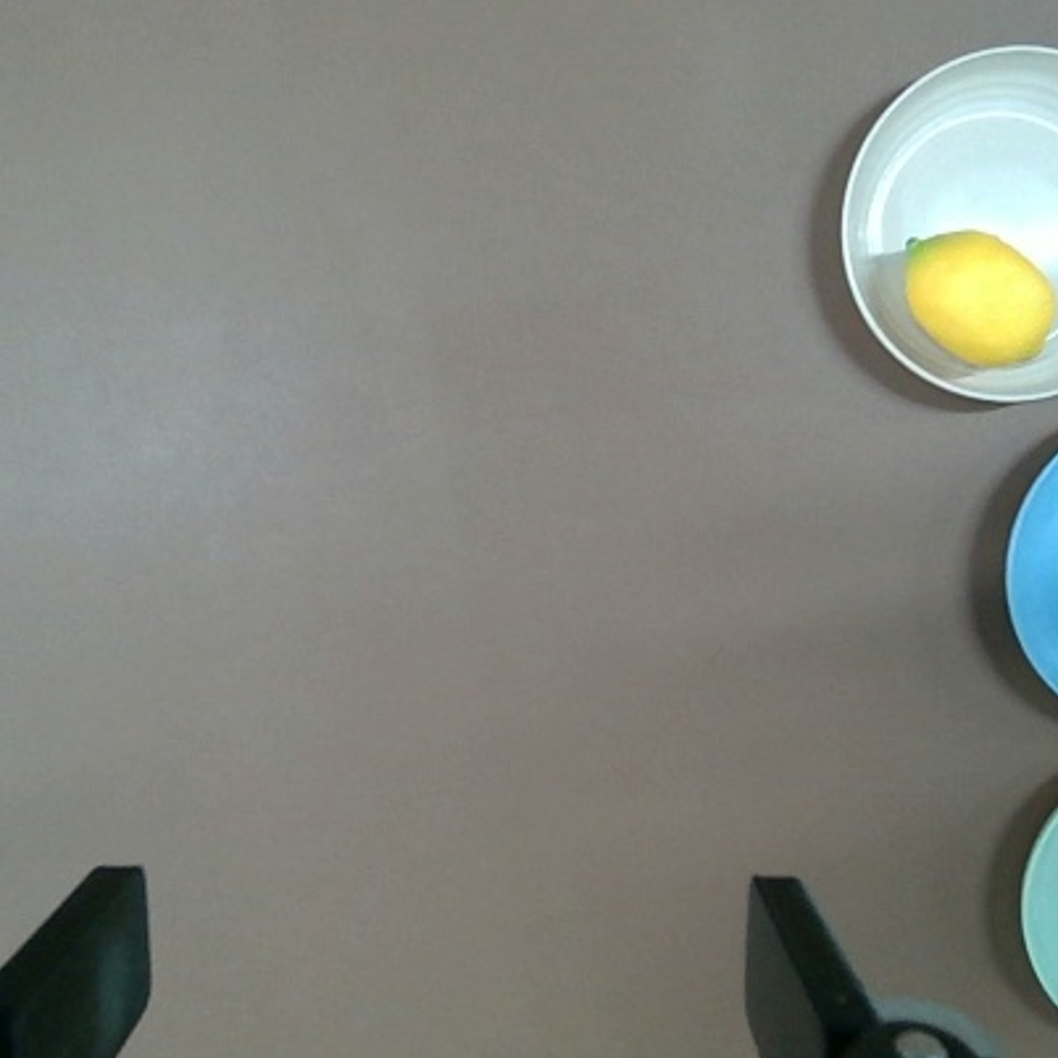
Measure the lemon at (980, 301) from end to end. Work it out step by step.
Physical size: about 7.1 cm
Opposite edges: (980, 232), (980, 364)
Apparent size = 364 - 232 = 132 px
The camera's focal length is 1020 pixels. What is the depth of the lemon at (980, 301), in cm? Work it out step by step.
Distance from the camera = focal length * physical size / apparent size = 1020 * 7.1 / 132 = 54.9 cm
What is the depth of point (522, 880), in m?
0.635
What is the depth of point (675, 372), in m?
0.607
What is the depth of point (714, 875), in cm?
63.5
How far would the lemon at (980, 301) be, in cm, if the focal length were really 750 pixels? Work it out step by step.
Distance from the camera = focal length * physical size / apparent size = 750 * 7.1 / 132 = 40.3 cm
